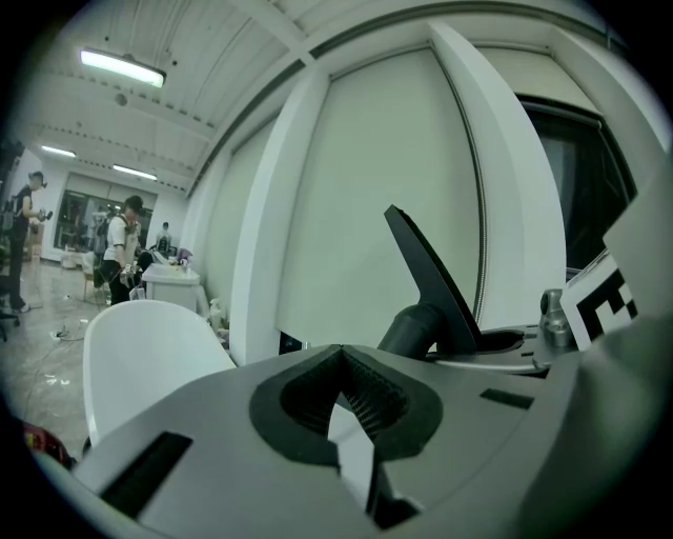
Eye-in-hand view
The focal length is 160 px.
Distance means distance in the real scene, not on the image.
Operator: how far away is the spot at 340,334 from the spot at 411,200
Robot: Best guess: 55.1 cm.
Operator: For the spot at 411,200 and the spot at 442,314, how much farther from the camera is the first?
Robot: The spot at 411,200 is farther by 36.5 cm.
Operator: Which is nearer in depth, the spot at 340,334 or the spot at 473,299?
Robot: That would be the spot at 473,299.
